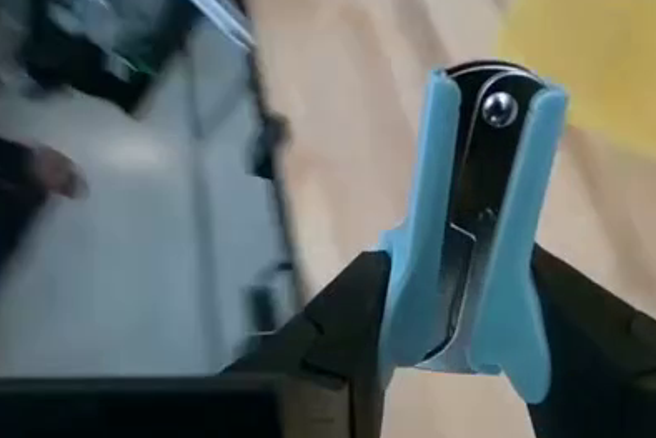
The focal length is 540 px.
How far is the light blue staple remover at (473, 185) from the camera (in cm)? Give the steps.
True size ~ 5.2 cm
Edge pixels: (462, 371), (481, 62)
Size in pixels = sqrt((481 - 462)**2 + (371 - 62)**2) = 310 px
Distance from the camera = focal length * true size / size in pixels = 540 * 5.2 / 310 = 9.1 cm
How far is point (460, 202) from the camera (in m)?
0.09
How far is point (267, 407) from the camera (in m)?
0.04
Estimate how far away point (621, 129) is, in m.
0.25
